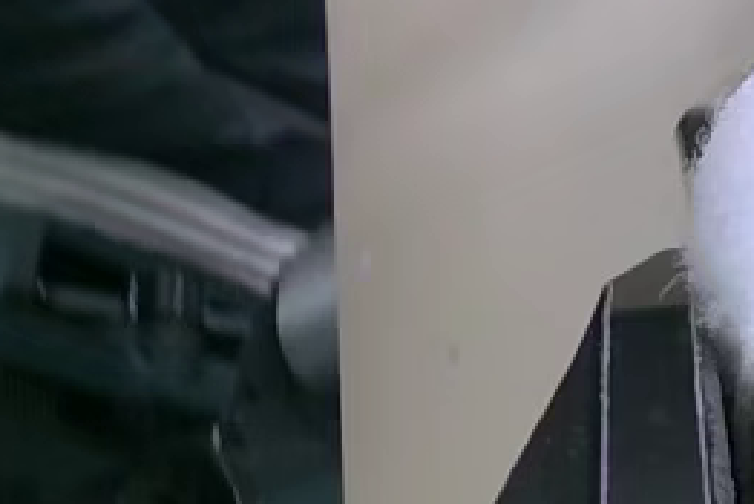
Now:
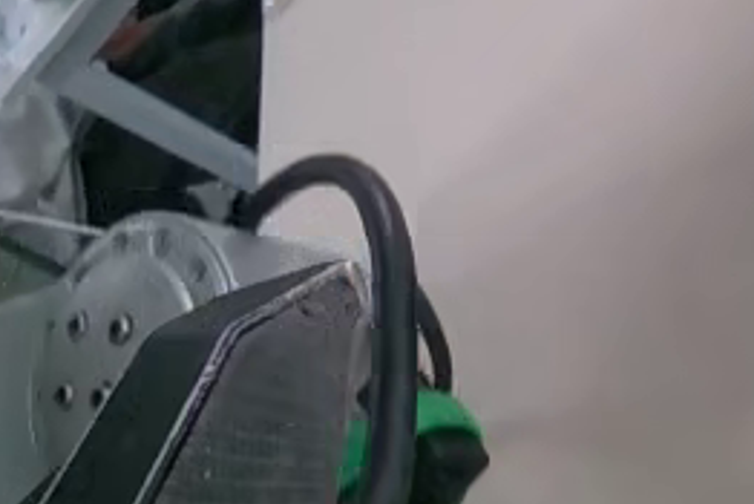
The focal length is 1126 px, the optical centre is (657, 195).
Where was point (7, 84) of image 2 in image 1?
out of view
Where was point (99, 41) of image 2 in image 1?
out of view
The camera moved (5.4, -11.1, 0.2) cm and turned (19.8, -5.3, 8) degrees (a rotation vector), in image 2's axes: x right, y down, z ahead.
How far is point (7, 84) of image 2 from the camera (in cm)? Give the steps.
Same point in image 1: out of view, so can't triangulate
Estimated depth ~ 114.1 cm
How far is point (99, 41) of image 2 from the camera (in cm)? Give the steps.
Same point in image 1: out of view, so can't triangulate
Estimated depth ~ 115.8 cm
